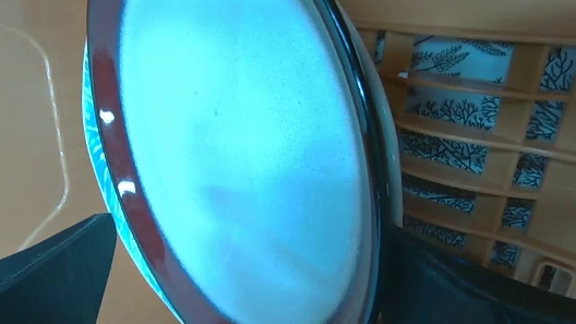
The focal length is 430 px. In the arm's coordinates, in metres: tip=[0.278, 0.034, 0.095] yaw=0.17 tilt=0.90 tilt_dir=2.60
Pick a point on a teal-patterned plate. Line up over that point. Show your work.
Teal-patterned plate: pixel (103, 164)
Where the gripper would land: (274, 209)
Gap right in the image ≈ -0.122 m
Gap up in the image ≈ -0.008 m (measured parallel to the ground, though from here the point appears above the landing spot)
Image right, in the arm's axes = (cos(yaw), sin(yaw)) = (cos(0.17), sin(0.17)) = (0.986, 0.169)
Image up, in the arm's axes = (-sin(yaw), cos(yaw)) = (-0.169, 0.986)
Move = gap right * image right + gap up * image up = -0.122 * (0.986, 0.169) + (-0.008) * (-0.169, 0.986) = (-0.119, -0.029) m
New position = tip + move = (0.278, 0.034) + (-0.119, -0.029) = (0.159, 0.005) m
Distance to move = sqrt((-0.119)^2 + (-0.029)^2) = 0.122 m
Lined up before moving (within 0.02 m)? 0.122 >= 0.02, so no
